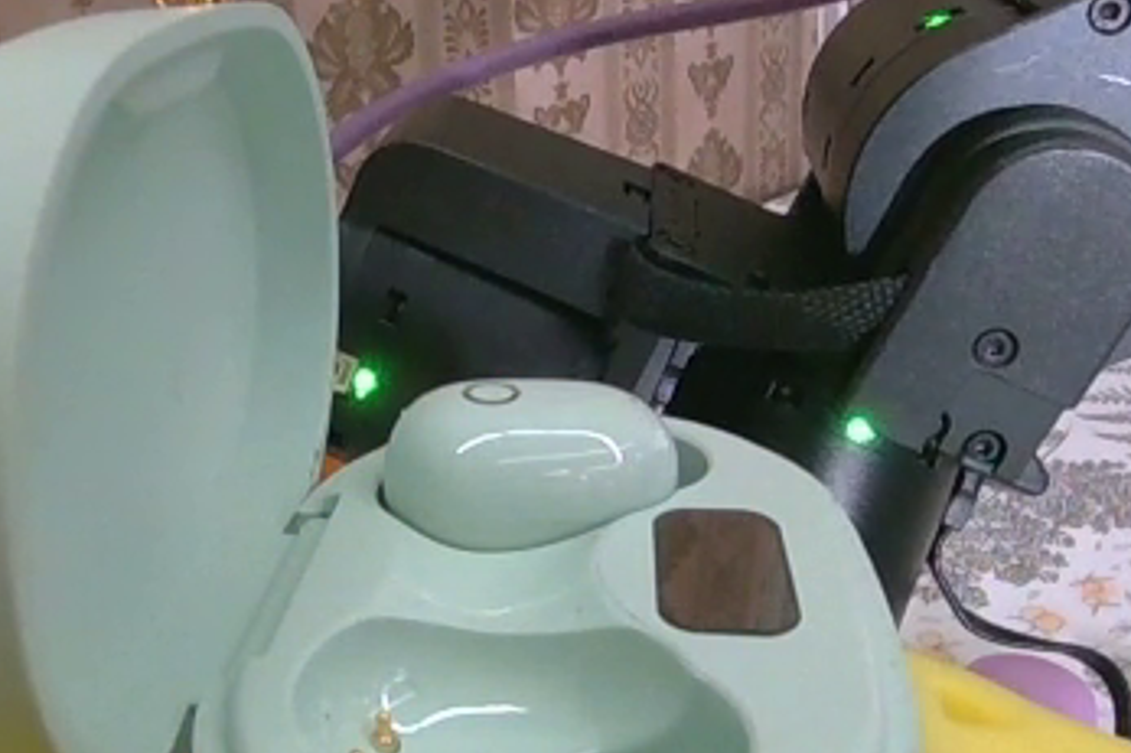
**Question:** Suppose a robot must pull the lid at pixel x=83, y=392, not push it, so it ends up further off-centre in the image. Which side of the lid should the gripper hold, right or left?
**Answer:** Left.

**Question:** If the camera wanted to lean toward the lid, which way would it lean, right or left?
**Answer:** Left.

